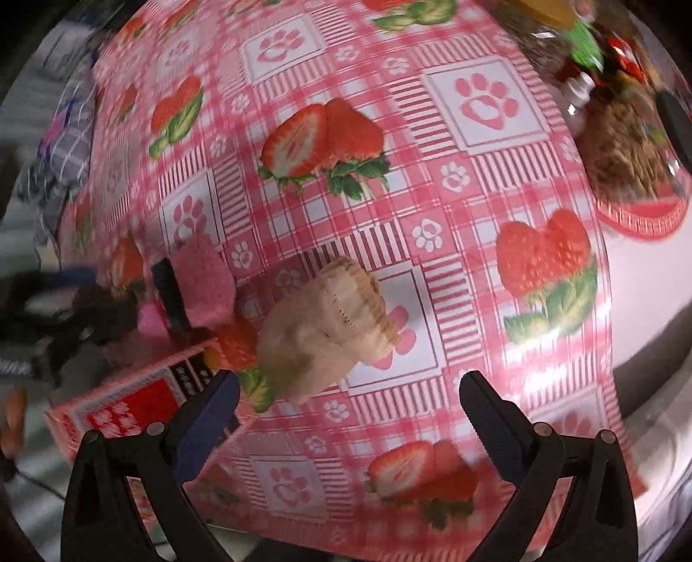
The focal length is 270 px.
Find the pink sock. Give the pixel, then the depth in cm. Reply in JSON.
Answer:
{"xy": [203, 281], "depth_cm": 16.1}

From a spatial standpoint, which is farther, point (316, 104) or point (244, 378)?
point (244, 378)

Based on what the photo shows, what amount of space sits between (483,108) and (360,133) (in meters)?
0.087

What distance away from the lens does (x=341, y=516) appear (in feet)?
0.573

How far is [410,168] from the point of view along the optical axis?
0.480 ft

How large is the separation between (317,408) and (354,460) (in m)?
0.054

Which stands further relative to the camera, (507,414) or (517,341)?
(517,341)

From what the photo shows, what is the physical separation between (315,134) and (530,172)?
0.472ft

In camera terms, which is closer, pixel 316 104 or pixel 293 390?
pixel 293 390

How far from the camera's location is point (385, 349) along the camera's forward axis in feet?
0.458

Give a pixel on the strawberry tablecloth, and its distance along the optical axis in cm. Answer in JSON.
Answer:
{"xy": [433, 173], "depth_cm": 14.4}

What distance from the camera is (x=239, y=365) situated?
194 mm

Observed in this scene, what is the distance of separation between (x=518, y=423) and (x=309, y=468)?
0.619 ft

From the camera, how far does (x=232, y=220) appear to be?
17.7cm

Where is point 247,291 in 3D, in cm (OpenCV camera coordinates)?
(-7.2, -0.3, 18.2)

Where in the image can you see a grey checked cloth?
[65, 142]

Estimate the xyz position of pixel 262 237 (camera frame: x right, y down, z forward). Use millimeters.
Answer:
(-59, -40, 173)

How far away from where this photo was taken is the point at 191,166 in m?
0.179

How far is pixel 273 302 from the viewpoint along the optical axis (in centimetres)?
17.9

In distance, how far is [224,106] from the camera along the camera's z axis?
165 millimetres

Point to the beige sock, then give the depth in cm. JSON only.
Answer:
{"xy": [325, 333], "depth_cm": 11.9}
